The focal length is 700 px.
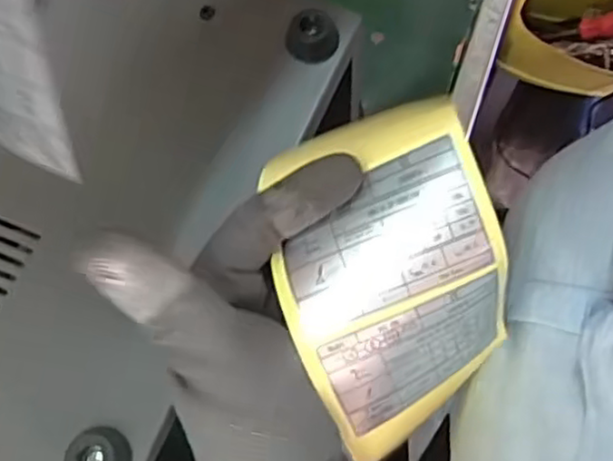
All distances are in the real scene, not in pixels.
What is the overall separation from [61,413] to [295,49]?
197mm

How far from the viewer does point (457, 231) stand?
9.62 inches

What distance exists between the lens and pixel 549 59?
2.323 ft

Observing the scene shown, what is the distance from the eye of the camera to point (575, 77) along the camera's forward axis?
726 millimetres

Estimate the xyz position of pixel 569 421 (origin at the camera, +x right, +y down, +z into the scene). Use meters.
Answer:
(0.103, 0.075, 0.264)

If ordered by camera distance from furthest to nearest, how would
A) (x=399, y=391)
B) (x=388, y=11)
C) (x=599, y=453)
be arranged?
(x=388, y=11) → (x=399, y=391) → (x=599, y=453)

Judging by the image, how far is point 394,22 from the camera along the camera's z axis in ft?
1.839

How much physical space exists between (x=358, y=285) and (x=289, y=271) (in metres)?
0.030

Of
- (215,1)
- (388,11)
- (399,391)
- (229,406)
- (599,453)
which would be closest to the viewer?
(229,406)

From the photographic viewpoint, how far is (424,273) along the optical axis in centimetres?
24.7

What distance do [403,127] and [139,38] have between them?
151 millimetres

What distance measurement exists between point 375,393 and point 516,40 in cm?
53.1

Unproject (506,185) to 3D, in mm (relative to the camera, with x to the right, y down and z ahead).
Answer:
(307, -68, 1057)

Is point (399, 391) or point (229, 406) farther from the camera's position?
point (399, 391)

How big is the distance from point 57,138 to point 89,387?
0.149 meters

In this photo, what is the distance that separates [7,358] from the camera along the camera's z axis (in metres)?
0.299

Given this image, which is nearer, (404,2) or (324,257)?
(324,257)

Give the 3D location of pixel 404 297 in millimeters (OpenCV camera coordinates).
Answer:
(36, 24, 249)

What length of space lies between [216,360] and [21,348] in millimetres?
124

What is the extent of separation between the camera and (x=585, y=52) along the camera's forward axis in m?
0.629

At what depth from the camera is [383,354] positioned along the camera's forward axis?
258 millimetres

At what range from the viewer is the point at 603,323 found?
26.0cm

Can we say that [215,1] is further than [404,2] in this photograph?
No
